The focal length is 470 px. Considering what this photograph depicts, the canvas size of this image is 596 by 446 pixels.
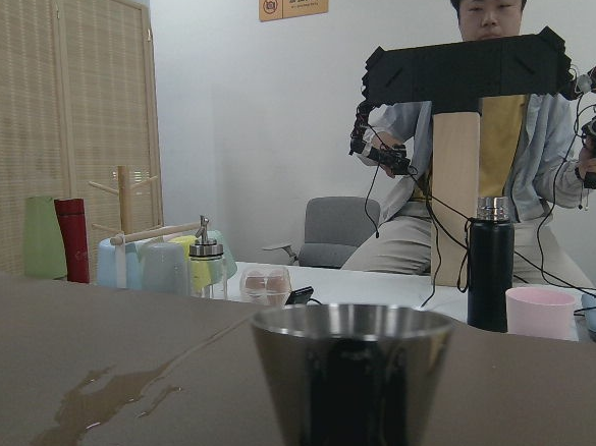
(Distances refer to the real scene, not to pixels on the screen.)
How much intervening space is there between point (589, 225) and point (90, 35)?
2215mm

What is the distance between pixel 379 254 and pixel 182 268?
787 millimetres

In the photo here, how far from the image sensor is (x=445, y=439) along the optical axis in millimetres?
301

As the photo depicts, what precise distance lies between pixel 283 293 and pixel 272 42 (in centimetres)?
201.1

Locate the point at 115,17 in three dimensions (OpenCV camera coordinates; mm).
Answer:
(-695, -782, 1829)

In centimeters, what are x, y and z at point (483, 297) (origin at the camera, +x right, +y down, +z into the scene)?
(30.8, 12.4, 77.9)

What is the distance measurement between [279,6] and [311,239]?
126.5 cm

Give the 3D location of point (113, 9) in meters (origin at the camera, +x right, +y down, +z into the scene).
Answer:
(-0.698, -0.809, 1.818)

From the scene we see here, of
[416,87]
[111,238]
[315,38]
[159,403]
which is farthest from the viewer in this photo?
[315,38]

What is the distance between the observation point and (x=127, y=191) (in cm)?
107.8

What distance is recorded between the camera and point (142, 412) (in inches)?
13.52

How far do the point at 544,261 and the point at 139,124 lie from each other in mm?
1569

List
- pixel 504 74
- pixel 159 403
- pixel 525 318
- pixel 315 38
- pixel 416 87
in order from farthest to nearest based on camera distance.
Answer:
pixel 315 38
pixel 416 87
pixel 504 74
pixel 525 318
pixel 159 403

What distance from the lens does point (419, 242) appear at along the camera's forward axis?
55.81 inches

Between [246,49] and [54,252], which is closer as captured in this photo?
[54,252]

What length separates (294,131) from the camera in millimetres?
2615

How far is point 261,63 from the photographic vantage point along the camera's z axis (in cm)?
264.6

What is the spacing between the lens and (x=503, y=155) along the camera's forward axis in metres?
1.42

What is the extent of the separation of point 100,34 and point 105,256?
131.4 centimetres

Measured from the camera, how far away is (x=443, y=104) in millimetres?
1066

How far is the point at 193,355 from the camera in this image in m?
0.45

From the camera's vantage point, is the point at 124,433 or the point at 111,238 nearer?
the point at 124,433

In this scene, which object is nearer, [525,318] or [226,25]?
[525,318]
